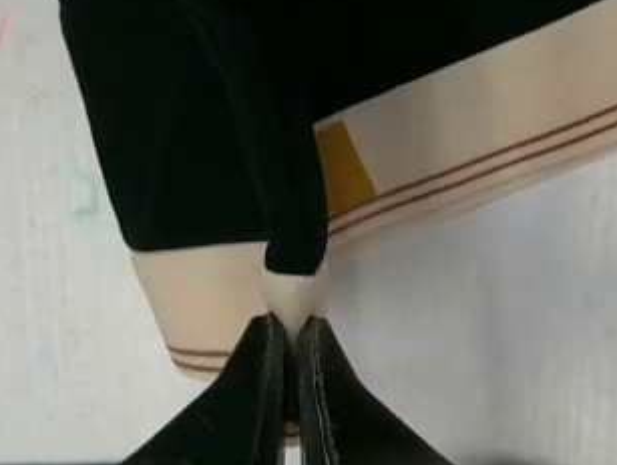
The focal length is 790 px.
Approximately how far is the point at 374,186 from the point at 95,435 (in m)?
0.124

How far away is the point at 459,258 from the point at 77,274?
121 mm

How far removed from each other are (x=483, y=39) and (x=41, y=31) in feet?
0.449

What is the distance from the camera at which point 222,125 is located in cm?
22.5

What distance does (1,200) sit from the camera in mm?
258

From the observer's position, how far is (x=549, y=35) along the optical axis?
20.5 centimetres

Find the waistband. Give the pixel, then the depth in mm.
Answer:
[585, 99], 206 mm

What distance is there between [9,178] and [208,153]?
7.4cm

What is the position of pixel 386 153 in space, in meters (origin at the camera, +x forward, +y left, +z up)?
(0.221, -0.022, 0.022)

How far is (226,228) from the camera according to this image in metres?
0.231

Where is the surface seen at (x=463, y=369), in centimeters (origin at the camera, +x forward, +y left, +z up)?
(22.6, -4.4, -3.8)

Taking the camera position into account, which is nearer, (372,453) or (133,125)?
(372,453)

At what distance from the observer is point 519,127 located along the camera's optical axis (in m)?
0.211

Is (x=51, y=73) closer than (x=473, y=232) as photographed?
No

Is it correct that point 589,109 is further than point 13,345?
No

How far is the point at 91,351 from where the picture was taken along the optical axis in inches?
10.10

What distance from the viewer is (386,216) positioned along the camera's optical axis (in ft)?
0.737

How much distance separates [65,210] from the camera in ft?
0.827
